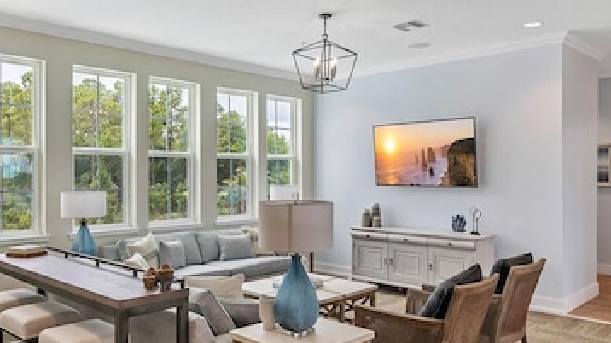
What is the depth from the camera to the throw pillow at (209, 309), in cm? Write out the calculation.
Opposite edges: (189, 288), (231, 331)
Physical span across the line of sight ≈ 31.8 cm
Span in pixels = √((231 − 189)² + (331 − 288)²) = 60 px
Focal length ≈ 560 px
Depth = focal length × physical span / span in pixels = 560 × 31.8 / 60 = 296.8 cm
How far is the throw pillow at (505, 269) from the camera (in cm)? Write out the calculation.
Opposite edges: (494, 292), (533, 255)
Physical span across the line of sight ≈ 37.5 cm
Span in pixels = √((533 − 494)² + (292 − 255)²) = 54 px
Depth = focal length × physical span / span in pixels = 560 × 37.5 / 54 = 388.9 cm
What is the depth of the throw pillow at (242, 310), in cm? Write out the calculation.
Opposite edges: (219, 302), (259, 302)
Physical span across the line of sight ≈ 22.2 cm
Span in pixels = 259 − 219 = 40 px
Depth = focal length × physical span / span in pixels = 560 × 22.2 / 40 = 310.8 cm
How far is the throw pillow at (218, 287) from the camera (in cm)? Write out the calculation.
Opposite edges: (185, 283), (244, 280)
Physical span across the line of sight ≈ 36.5 cm
Span in pixels = √((244 − 185)² + (283 − 280)²) = 59 px
Depth = focal length × physical span / span in pixels = 560 × 36.5 / 59 = 346.4 cm
